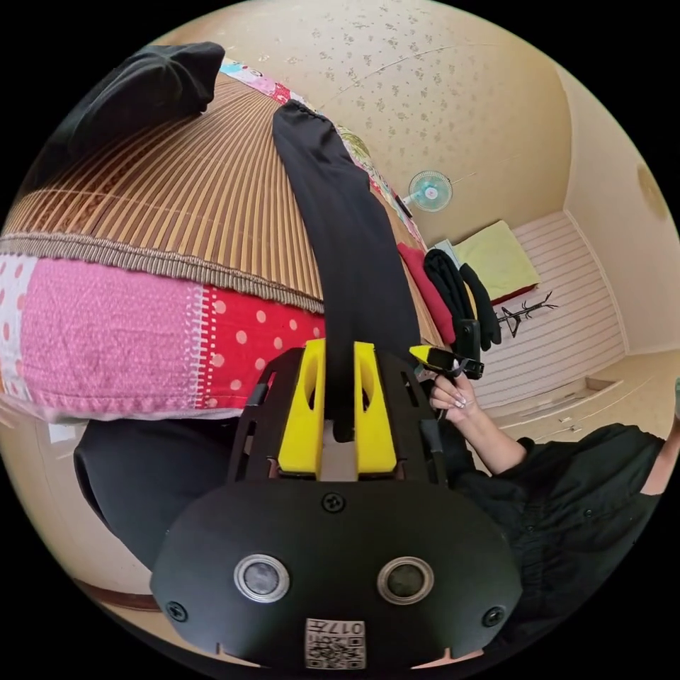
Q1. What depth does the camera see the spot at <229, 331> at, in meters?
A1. The depth is 0.13 m.

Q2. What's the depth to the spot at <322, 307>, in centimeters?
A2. Close to 19 cm.

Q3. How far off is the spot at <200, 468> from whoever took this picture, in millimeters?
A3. Approximately 115 mm.

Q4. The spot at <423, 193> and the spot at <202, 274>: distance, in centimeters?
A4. Around 206 cm, point to point.

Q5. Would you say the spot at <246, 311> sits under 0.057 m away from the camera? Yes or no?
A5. No

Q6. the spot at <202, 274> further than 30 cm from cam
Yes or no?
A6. No

